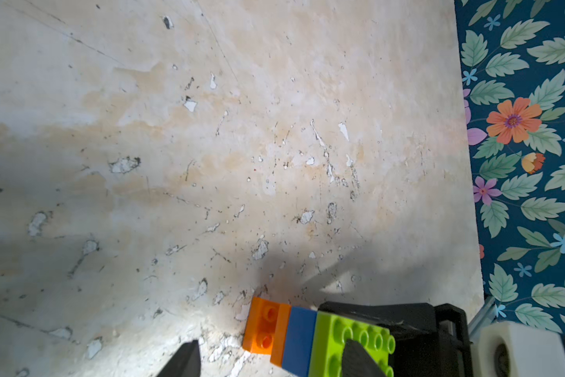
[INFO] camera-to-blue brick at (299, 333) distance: 148 millimeters.
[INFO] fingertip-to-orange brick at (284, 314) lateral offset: Right 6 millimeters.
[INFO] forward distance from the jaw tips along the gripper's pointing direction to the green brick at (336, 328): 32 millimeters.
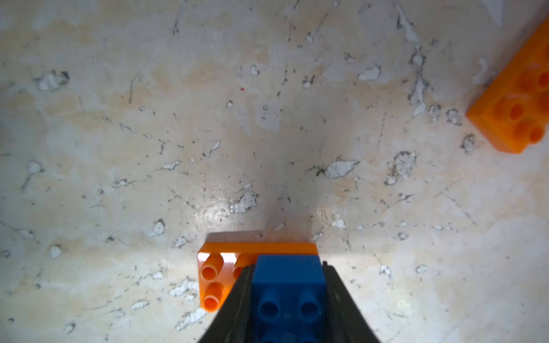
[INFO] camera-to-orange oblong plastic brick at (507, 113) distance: 92 millimeters.
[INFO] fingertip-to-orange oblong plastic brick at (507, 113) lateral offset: Right 108 millimeters.
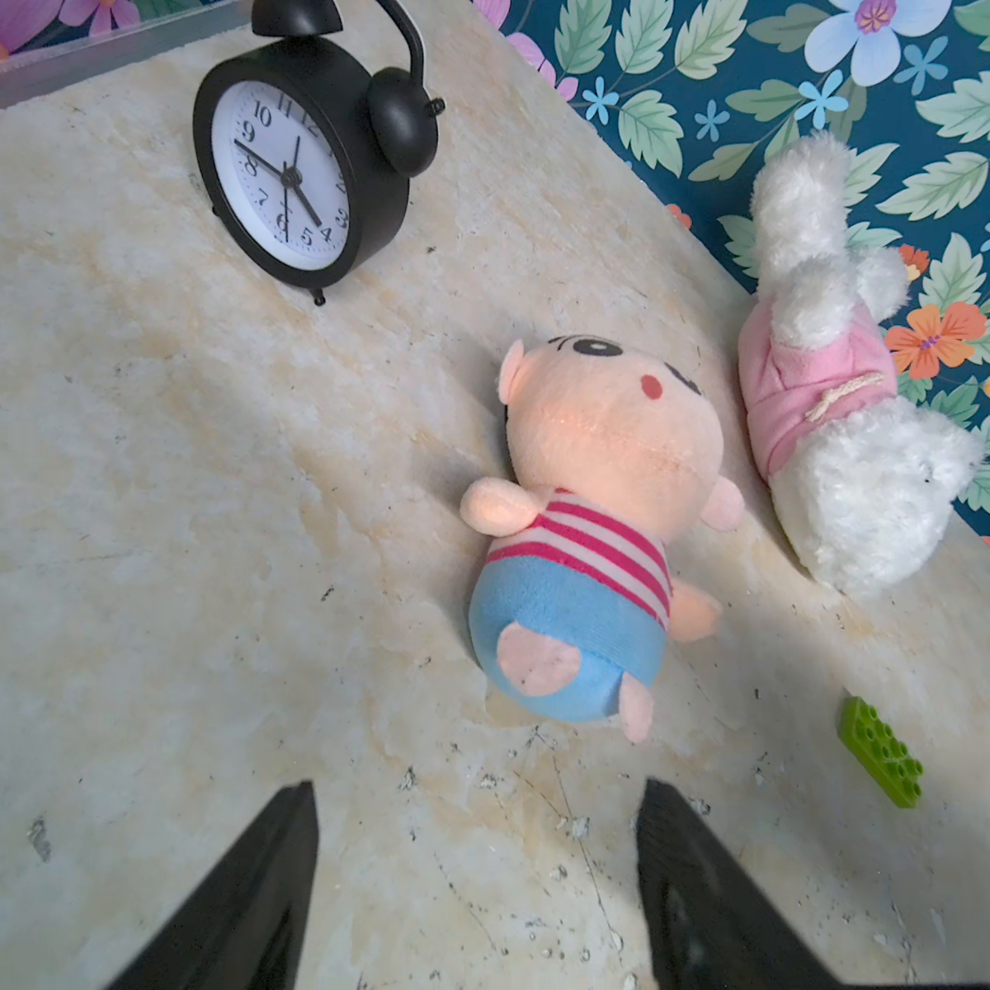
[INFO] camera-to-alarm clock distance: 224 millimeters.
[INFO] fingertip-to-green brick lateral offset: Right 253 millimeters.
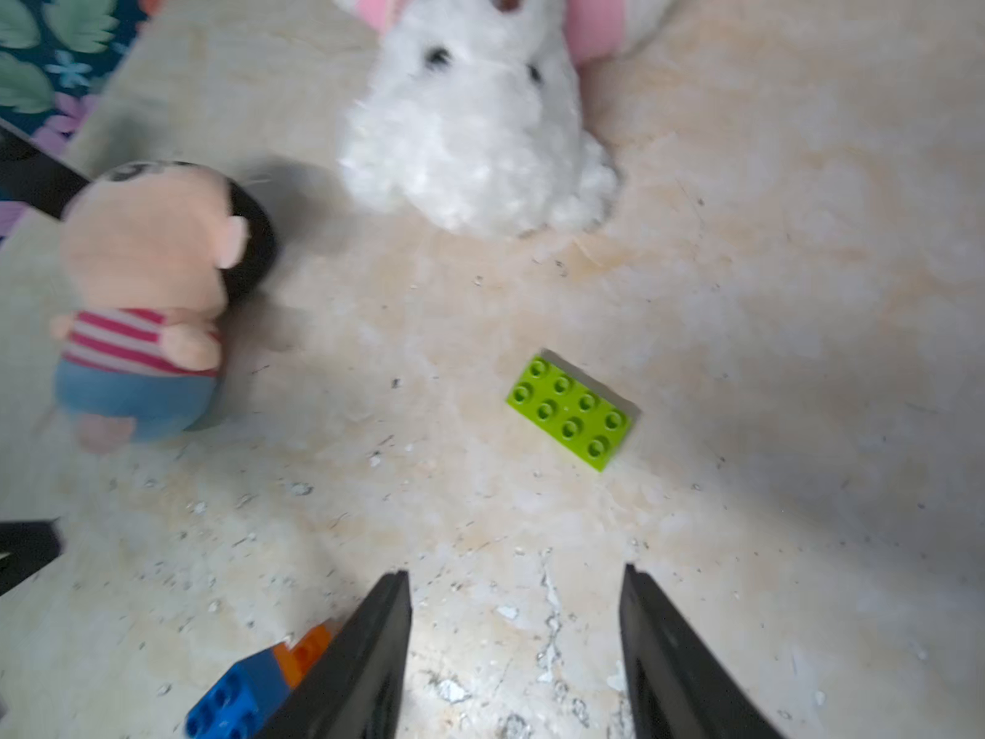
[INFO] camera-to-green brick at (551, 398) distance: 222 millimeters.
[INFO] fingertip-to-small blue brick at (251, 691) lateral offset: Left 106 millimeters.
